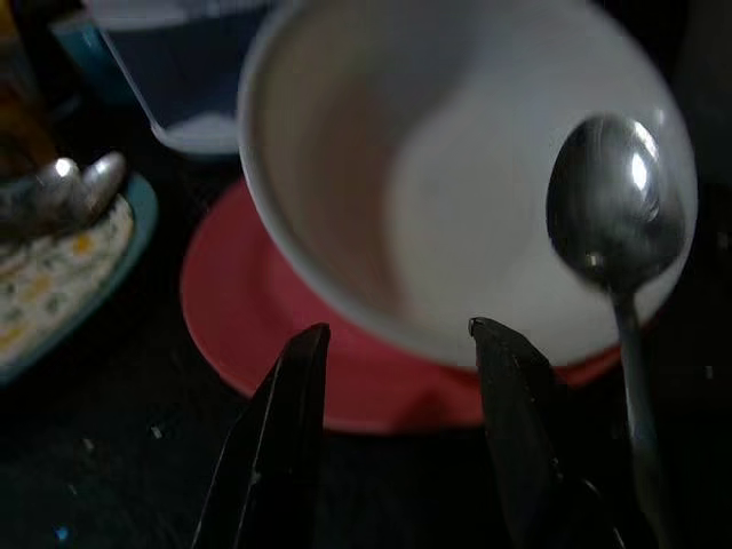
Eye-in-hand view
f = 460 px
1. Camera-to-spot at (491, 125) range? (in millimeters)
180
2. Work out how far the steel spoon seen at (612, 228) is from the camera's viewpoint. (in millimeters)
137
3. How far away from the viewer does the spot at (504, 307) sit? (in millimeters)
153
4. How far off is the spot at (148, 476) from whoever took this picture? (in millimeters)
169
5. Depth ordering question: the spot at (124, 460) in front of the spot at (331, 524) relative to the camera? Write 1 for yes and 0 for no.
0
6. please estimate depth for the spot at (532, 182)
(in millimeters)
174
